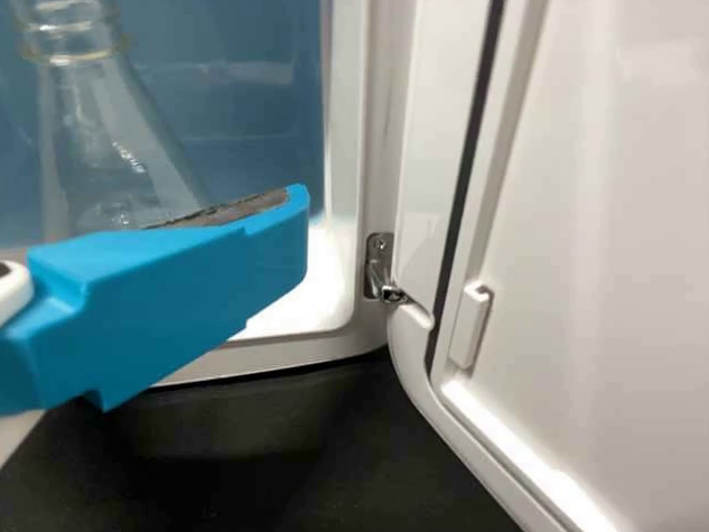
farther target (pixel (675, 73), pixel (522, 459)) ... Pixel (522, 459)
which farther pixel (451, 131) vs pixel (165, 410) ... Pixel (165, 410)
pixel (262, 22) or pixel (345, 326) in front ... Pixel (345, 326)
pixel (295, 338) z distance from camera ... 9.0 inches
